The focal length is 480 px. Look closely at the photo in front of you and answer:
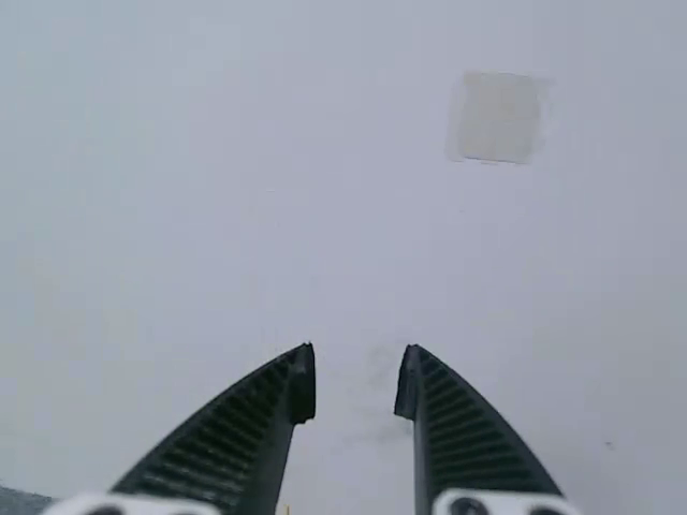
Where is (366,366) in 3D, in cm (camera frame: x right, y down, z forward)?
(0.9, 8.2, 36.3)

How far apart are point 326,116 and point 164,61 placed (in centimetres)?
11.5

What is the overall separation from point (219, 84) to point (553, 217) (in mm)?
240

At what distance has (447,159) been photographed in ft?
1.06

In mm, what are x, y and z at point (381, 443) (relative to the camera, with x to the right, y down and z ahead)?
(21, 146, 380)

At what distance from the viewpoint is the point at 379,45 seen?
30.3cm

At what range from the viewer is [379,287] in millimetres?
349

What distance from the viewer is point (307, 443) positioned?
391mm

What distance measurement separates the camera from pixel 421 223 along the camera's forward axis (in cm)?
33.6

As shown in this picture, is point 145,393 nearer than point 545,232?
No

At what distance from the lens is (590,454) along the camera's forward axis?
357 millimetres

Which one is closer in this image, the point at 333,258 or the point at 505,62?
the point at 505,62

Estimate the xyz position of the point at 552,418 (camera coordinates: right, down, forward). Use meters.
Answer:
(0.144, 0.118, 0.354)

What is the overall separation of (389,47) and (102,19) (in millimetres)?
194

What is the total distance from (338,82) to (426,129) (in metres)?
0.07

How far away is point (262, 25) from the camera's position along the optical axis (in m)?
0.31

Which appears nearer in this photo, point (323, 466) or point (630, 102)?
point (630, 102)

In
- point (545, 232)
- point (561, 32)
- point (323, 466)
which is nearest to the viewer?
point (561, 32)

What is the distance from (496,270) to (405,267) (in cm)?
6.3

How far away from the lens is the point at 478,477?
0.08 metres

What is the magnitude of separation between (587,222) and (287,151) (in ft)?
0.68

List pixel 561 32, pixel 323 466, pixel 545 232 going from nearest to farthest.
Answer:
pixel 561 32
pixel 545 232
pixel 323 466

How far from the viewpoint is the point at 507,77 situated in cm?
30.2
